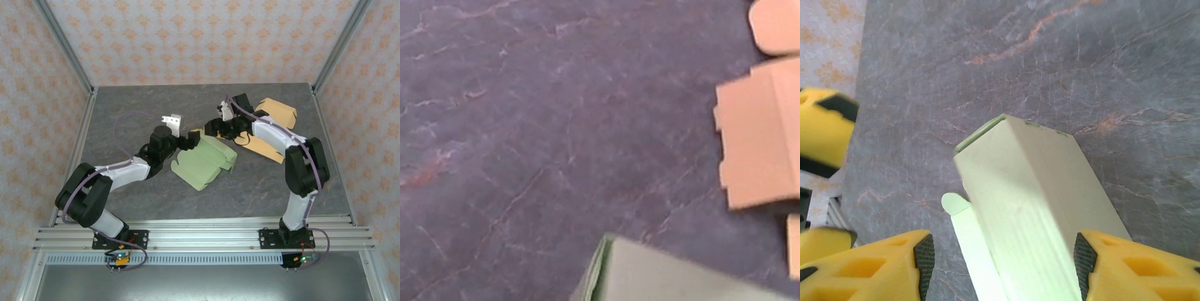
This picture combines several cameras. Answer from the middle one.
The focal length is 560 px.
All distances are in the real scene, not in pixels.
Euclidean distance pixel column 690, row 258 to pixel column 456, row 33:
20.0 centimeters
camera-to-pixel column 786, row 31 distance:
43.9 centimeters
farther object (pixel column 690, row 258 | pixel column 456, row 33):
pixel column 456, row 33
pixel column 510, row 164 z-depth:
30.4 centimeters
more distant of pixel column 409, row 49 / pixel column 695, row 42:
pixel column 695, row 42
